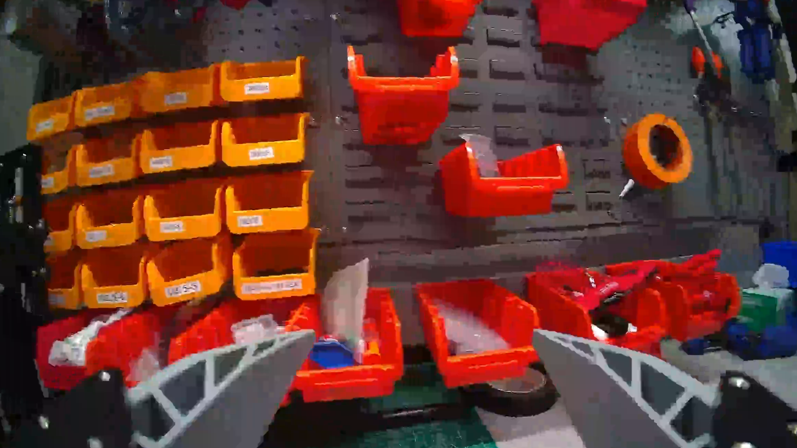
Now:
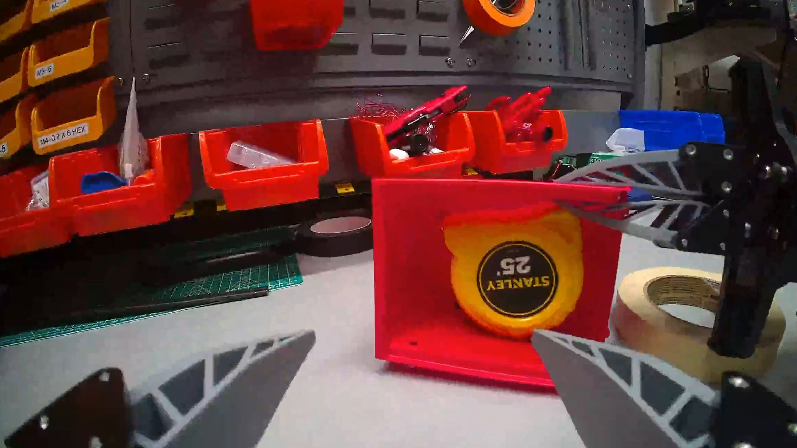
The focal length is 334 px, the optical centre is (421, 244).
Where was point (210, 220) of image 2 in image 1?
hidden
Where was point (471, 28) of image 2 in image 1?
[632, 182]
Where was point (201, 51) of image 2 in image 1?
[396, 211]
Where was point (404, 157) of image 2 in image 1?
[603, 337]
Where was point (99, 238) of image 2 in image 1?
hidden
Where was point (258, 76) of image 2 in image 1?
[444, 235]
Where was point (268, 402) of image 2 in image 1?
on the gripper
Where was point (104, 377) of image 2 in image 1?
on the gripper
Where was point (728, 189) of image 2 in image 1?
out of view
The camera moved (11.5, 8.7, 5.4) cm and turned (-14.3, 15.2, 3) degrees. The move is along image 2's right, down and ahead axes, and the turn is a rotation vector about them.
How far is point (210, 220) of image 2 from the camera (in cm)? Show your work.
Same point in image 1: hidden, so can't triangulate
Depth by eye ≈ 49.1 cm
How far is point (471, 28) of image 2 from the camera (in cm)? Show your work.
Same point in image 1: (632, 182)
Lens distortion: too large to triangulate
Depth by eye ≈ 49.1 cm
